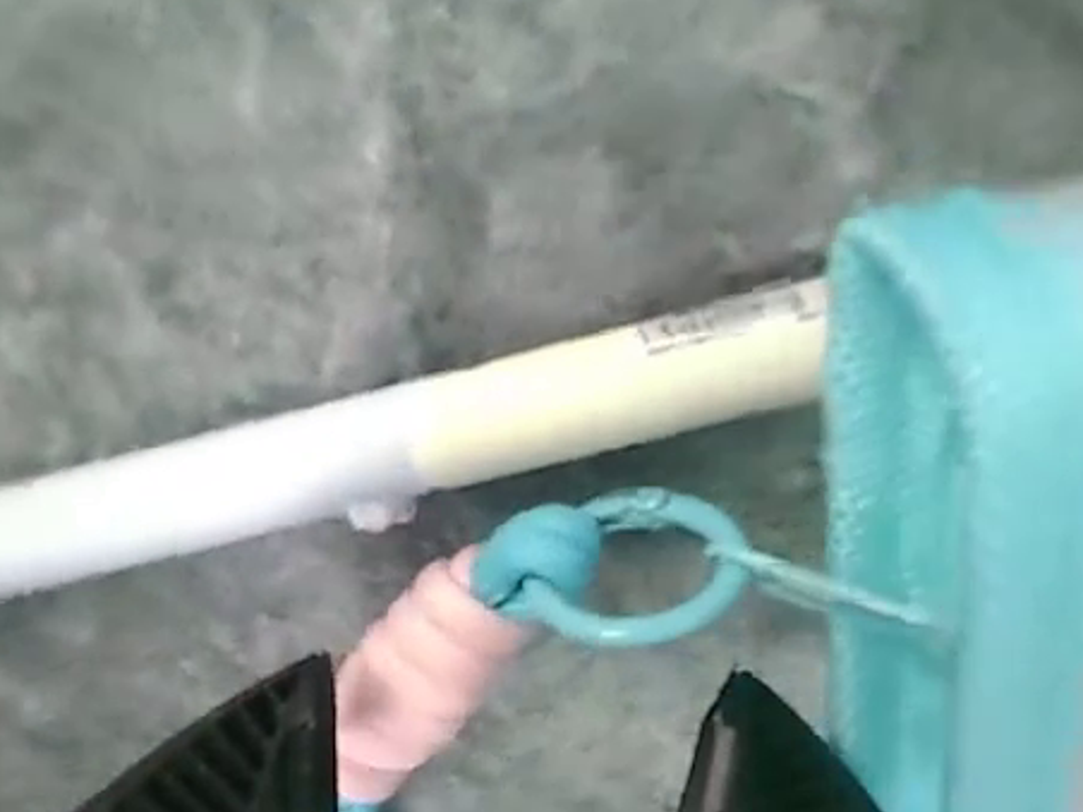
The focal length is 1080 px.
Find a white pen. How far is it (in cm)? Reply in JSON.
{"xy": [312, 465], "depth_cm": 11.5}
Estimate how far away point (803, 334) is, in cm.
10.8
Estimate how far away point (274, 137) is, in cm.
10.8
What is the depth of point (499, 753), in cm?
14.1
